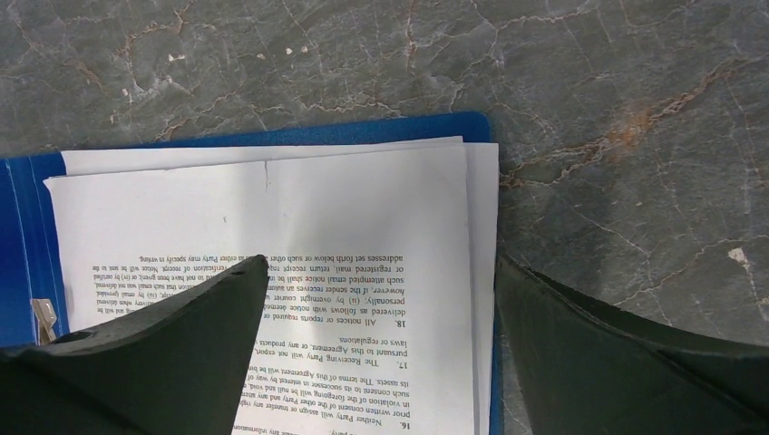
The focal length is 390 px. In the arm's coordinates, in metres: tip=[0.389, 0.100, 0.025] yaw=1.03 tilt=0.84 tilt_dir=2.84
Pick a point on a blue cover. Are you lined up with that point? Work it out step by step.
Blue cover: pixel (30, 266)
Where the gripper would land if lowered straight down: (389, 257)
Error right in the picture ≈ -0.211 m
Error up in the picture ≈ -0.014 m
Picture right, in the arm's axes = (cos(yaw), sin(yaw)) = (cos(1.03), sin(1.03)) = (0.515, 0.857)
Picture up, in the arm's axes = (-sin(yaw), cos(yaw)) = (-0.857, 0.515)
Move = error right × picture right + error up × picture up = -0.211 × (0.515, 0.857) + (-0.014) × (-0.857, 0.515) = (-0.097, -0.188) m
Goal = tip + move = (0.389, 0.100) + (-0.097, -0.188) = (0.292, -0.088) m
Distance to move = √((-0.097)² + (-0.188)²) = 0.212 m
Lined up (within 0.02 m)? 0.212 ≥ 0.02, so no
